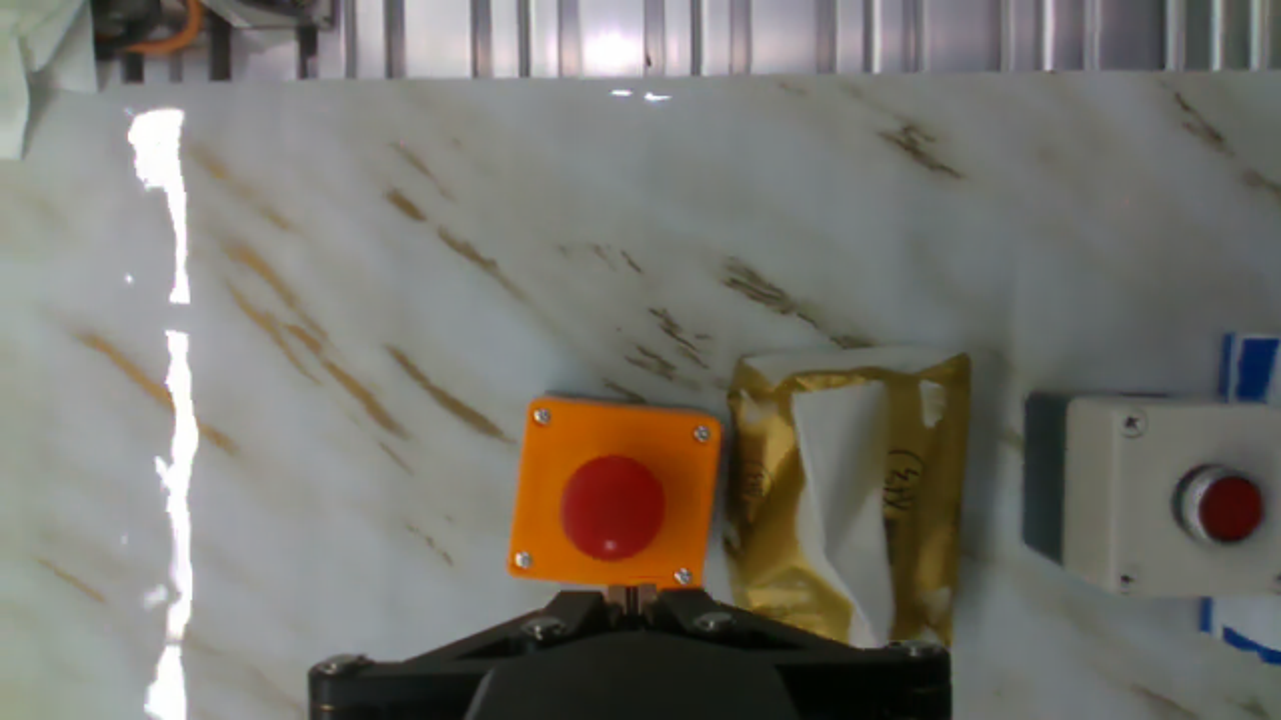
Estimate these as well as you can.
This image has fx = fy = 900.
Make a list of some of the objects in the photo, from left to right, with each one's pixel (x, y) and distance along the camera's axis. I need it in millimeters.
orange box with red button: [611, 495]; 333 mm
gold foil packet: [925, 417]; 360 mm
grey box with red button: [1131, 495]; 342 mm

